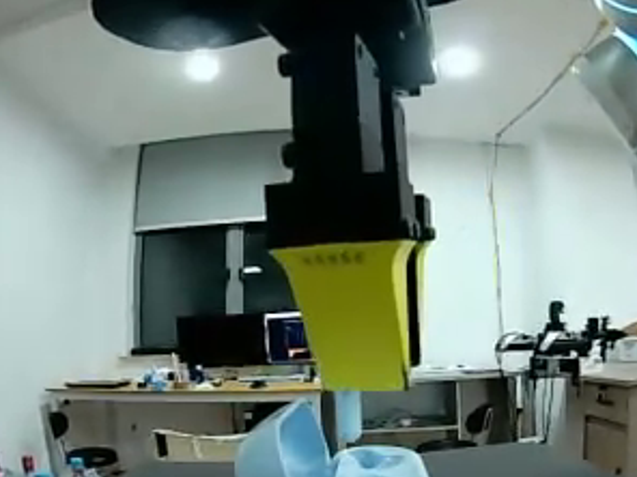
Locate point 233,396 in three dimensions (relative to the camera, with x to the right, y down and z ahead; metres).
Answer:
(-0.443, 0.778, 2.160)

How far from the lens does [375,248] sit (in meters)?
0.08

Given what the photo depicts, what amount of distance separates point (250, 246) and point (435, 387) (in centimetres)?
160.8

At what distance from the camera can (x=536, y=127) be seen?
3.02 m

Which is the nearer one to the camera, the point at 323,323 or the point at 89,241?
the point at 323,323

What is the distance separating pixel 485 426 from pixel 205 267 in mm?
2197

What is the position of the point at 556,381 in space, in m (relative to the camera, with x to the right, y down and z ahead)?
(1.291, 0.743, 2.128)

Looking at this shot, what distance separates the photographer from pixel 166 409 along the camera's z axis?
273.2 cm

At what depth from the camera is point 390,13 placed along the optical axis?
0.297ft

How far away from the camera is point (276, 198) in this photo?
91mm

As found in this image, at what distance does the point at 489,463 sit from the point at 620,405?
1322 millimetres

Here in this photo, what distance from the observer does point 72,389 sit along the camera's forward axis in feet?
7.28

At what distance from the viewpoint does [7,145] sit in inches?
83.62

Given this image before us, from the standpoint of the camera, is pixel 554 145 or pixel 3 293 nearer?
pixel 3 293

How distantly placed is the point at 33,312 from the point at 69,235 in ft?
2.15

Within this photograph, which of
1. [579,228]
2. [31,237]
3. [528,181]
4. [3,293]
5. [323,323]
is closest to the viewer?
[323,323]

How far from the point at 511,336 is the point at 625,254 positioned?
1316 millimetres

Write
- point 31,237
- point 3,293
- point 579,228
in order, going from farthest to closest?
point 579,228 → point 31,237 → point 3,293

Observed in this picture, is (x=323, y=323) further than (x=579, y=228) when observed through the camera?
No

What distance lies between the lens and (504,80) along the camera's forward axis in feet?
8.20

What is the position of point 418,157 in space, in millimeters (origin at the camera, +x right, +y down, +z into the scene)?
(711, -605, 3234)

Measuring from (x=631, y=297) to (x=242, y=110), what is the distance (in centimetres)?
303.2

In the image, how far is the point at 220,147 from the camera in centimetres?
334.2
